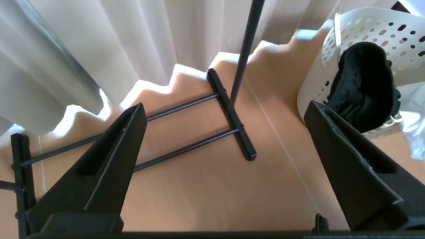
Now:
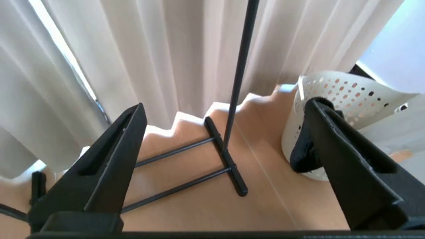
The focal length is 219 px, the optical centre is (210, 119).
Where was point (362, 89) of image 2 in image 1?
[412, 33]
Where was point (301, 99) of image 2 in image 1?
[337, 46]
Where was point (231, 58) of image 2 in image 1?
out of view
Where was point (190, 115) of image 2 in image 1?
[190, 67]
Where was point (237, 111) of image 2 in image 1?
[247, 64]
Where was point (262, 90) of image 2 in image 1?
[278, 37]
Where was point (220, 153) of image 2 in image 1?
[226, 111]
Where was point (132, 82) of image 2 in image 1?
[113, 23]
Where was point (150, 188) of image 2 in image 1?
[146, 152]
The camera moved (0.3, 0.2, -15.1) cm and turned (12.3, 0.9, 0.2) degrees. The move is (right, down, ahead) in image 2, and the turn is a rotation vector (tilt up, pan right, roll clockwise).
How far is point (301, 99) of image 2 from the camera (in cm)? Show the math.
In image 1: (337, 46)
Lens distortion: small
Without the rotation = (337, 46) rotated by (-12.3, -0.9, -0.2) degrees = (327, 95)
Shift in x = 327 - 301 = 26 px
Pixels from centre = 327 - 210 = 117 px
Depth = (focal length * move right - pixels from centre * move ahead) / shift = (219 * 0.3 - 117 * (-15.1)) / 26 = (65.7 - (-1766.7)) / 26 = 1832.4 / 26 = 70.5 cm
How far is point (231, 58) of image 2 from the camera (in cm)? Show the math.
In image 1: out of view, so can't triangulate
Estimated depth ≈ 91.8 cm
